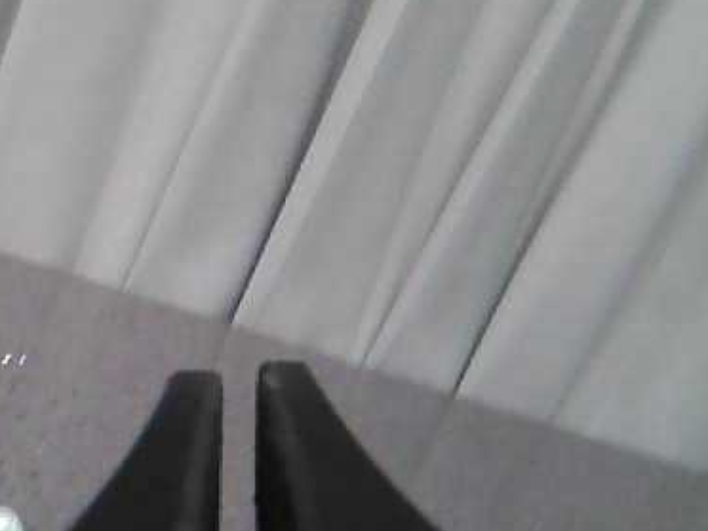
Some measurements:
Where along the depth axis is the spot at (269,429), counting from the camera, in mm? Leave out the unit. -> 107
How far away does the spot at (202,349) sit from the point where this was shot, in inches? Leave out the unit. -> 31.4
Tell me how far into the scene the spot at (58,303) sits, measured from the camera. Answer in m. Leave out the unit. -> 0.769
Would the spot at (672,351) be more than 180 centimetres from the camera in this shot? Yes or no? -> No
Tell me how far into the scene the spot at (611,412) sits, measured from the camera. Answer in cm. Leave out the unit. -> 98.7
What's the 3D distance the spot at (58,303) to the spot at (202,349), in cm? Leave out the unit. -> 12.7
